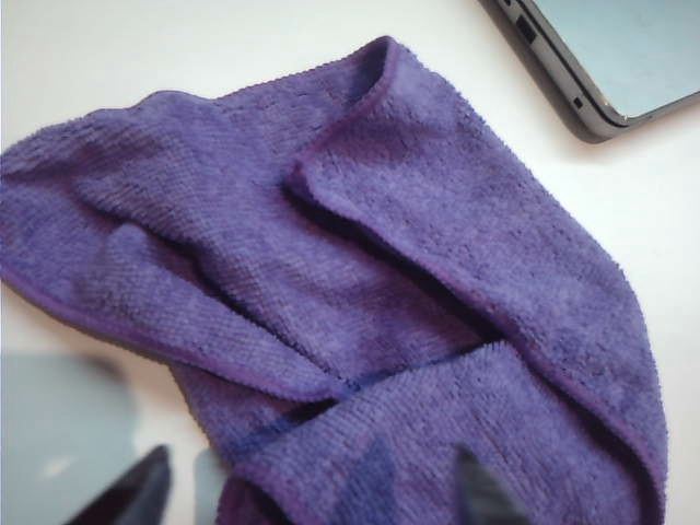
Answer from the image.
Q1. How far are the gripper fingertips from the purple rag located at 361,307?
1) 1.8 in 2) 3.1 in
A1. 2

